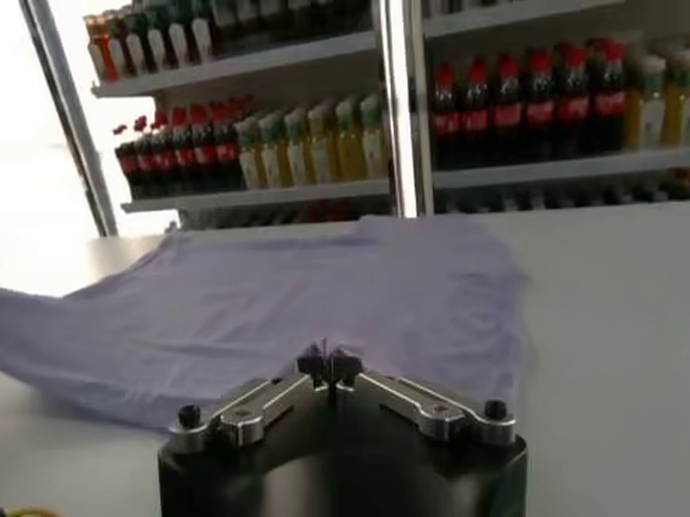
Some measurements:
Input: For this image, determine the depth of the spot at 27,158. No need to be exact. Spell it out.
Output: seven feet
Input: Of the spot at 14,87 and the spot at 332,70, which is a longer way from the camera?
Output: the spot at 14,87
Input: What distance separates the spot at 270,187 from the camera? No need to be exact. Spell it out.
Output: four feet
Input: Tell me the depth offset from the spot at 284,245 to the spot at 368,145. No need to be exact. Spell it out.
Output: two feet
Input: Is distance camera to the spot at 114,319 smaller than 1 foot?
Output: nope
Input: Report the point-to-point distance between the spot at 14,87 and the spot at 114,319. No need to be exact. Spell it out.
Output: seven feet
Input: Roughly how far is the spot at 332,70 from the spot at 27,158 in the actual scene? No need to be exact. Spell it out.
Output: six feet
